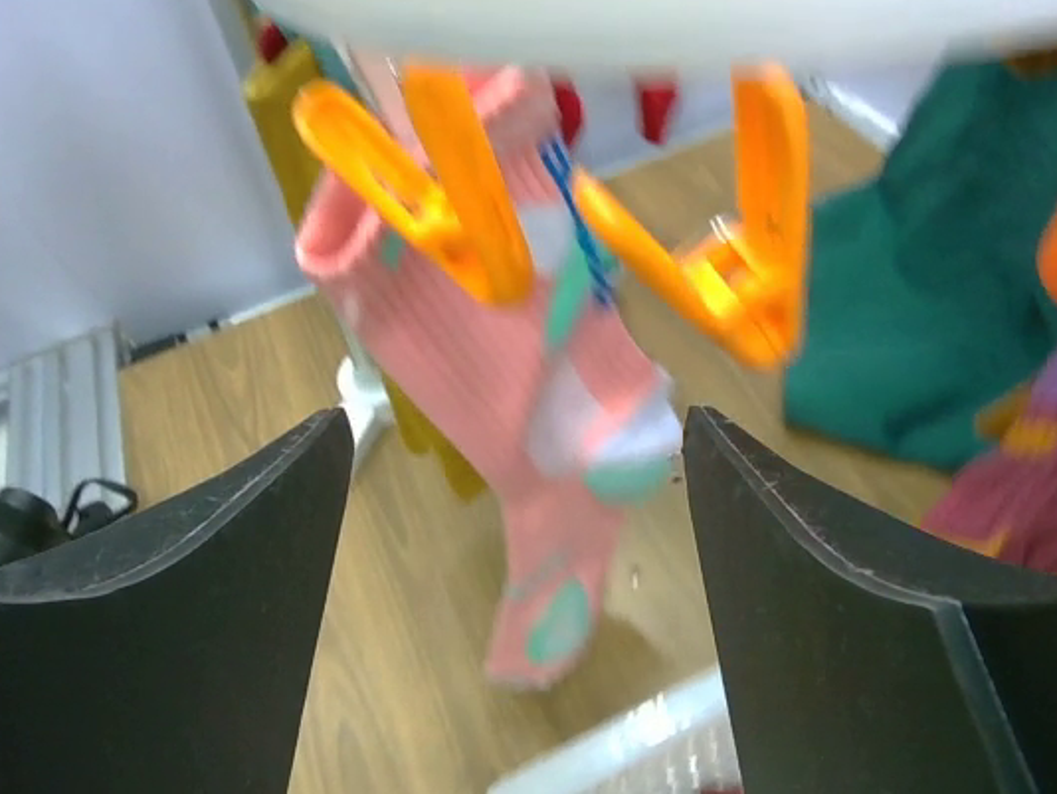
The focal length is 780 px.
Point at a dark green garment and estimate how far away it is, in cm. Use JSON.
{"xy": [933, 317], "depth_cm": 54.1}
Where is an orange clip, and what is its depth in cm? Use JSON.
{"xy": [735, 284], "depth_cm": 13.3}
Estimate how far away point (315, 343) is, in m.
0.652
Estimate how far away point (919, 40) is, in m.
0.075
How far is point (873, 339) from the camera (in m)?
0.547
